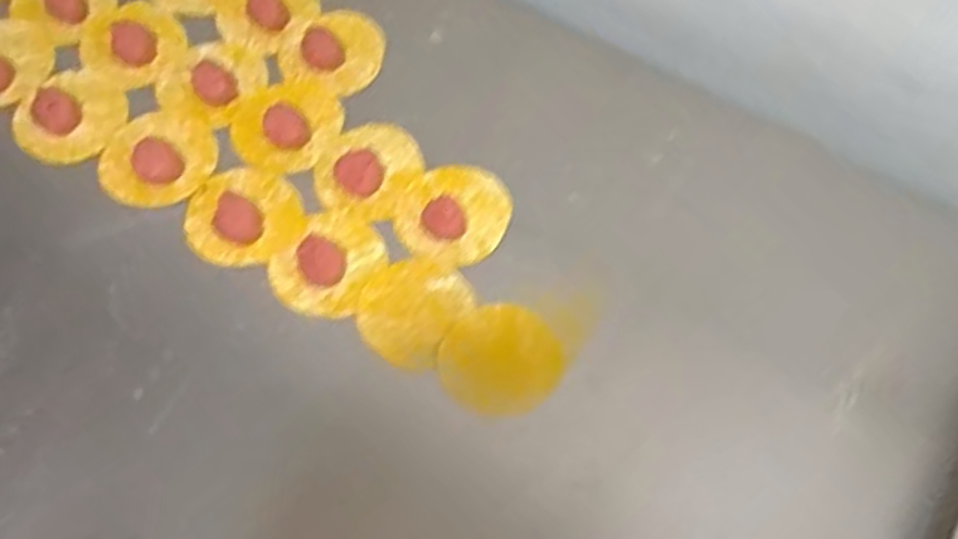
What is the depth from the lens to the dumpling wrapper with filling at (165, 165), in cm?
63.5
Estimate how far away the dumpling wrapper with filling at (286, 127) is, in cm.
65.2
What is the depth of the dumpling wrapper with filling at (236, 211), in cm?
62.5
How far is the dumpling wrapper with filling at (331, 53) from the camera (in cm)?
69.1
